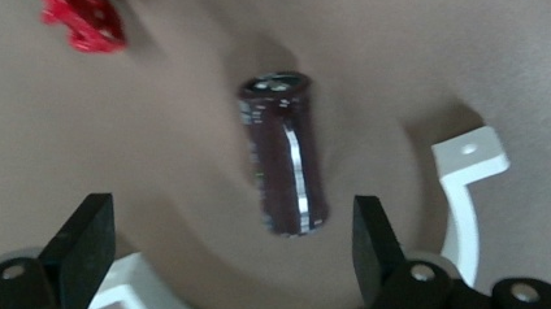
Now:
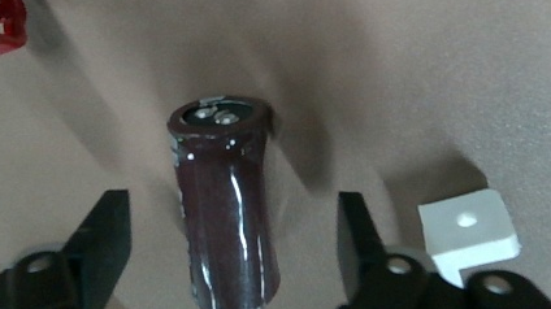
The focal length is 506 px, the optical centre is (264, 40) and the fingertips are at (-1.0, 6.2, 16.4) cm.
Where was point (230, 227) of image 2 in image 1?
[290, 167]
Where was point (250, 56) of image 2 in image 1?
[291, 39]
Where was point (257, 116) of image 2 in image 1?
[303, 83]
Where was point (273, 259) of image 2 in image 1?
[324, 191]
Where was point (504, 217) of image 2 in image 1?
[497, 144]
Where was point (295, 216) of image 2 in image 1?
[337, 160]
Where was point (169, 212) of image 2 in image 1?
[239, 160]
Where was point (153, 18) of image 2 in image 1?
[216, 17]
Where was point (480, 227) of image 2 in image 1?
[479, 152]
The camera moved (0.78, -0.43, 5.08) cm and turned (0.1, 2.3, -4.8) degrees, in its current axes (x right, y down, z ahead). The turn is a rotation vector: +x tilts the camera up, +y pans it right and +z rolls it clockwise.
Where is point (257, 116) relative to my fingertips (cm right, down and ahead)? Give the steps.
Same point in image 1: (303, 83)
Lens distortion: small
Corrected for the turn = (303, 83) rotated by (-0.1, -2.3, 4.8) degrees = (279, 86)
Disparity in y = 86 - 116 = -30 px
Pixels from centre = 86 - 40 = 46 px
Depth = (focal length × move down - pixels from centre × move ahead) / disparity = (506 × (-0.43) - 46 × 5.08) / (-30) = (-217.58 - 233.68) / (-30) = -451.26 / (-30) = 15.0 cm
Right of the camera = (x - centre x) × depth / focal length = (257 - 264) × 15.0 / 506 = -0.2 cm
Down from the camera = (y - centre y) × depth / focal length = (116 - 40) × 15.0 / 506 = 2.3 cm
Offset = (right, down, depth) - fingertips = (-0.2, 2.3, 15.0) - (-1.0, 6.2, 16.4) = (0.8, -3.9, -1.4) cm
Would closing now pinch that exact spot? no
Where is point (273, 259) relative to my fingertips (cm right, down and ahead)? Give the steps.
Same point in image 1: (324, 191)
Lens distortion: small
Corrected for the turn = (324, 191) rotated by (-0.1, -2.3, 4.8) degrees = (291, 195)
Disparity in y = 195 - 259 = -64 px
Pixels from centre = 195 - 40 = 155 px
Depth = (focal length × move down - pixels from centre × move ahead) / disparity = (506 × (-0.43) - 155 × 5.08) / (-64) = (-217.58 - 787.4) / (-64) = -1004.98 / (-64) = 15.7 cm
Right of the camera = (x - centre x) × depth / focal length = (273 - 264) × 15.7 / 506 = 0.3 cm
Down from the camera = (y - centre y) × depth / focal length = (259 - 40) × 15.7 / 506 = 6.8 cm
Offset = (right, down, depth) - fingertips = (0.3, 6.8, 15.7) - (-1.0, 6.2, 16.4) = (1.3, 0.6, -0.7) cm
Would closing now pinch that exact spot? yes
